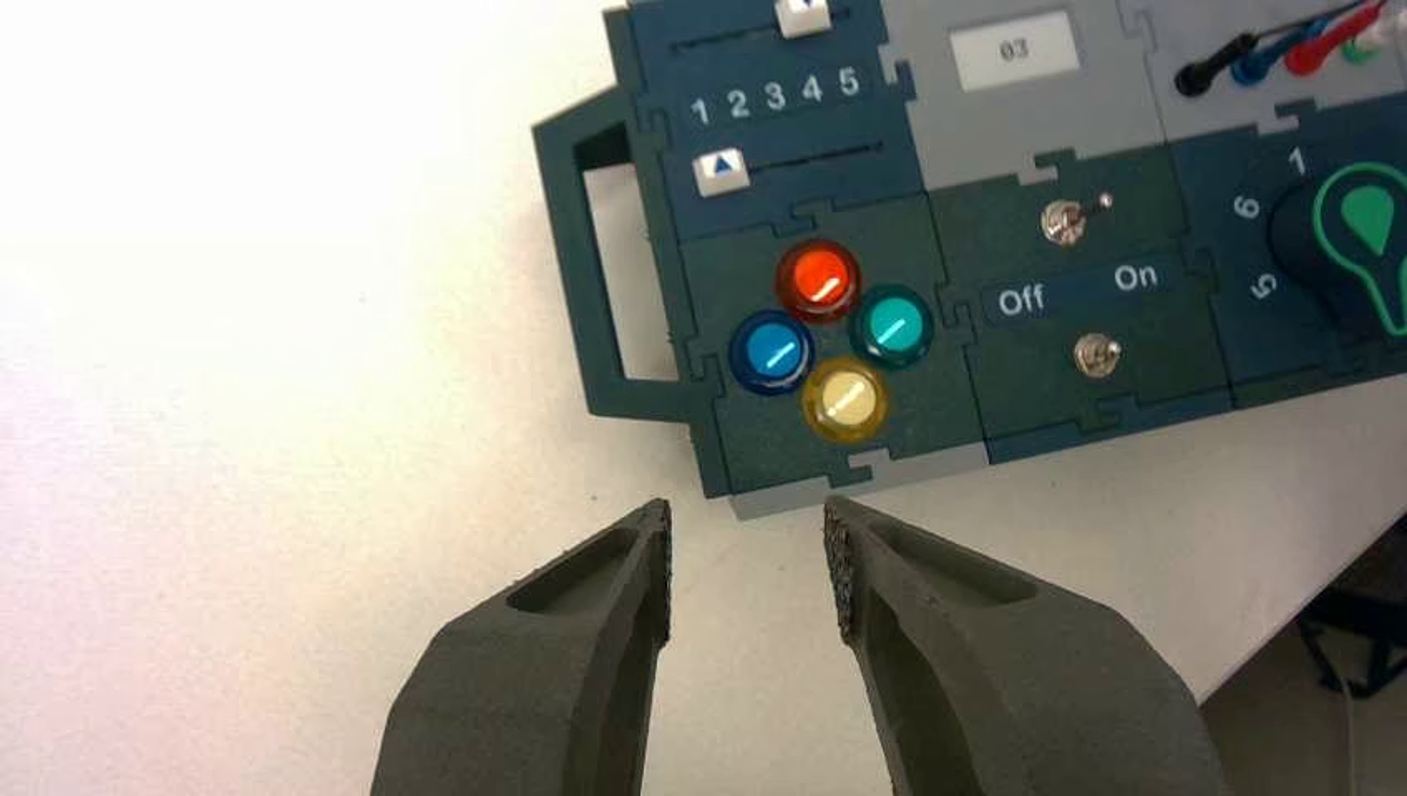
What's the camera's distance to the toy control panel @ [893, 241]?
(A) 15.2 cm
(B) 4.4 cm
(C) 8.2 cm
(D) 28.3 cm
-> D
